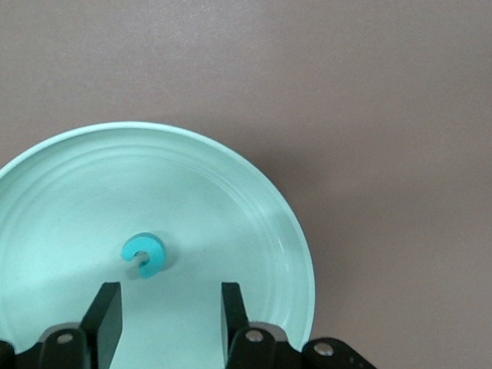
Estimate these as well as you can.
* **shift to point the gripper at the green plate @ (x=42, y=234) (metres):** 0.076 left and 0.013 up
* **jaw tips to the green plate @ (x=42, y=234) forward along the gripper's axis (metres):** 0.057
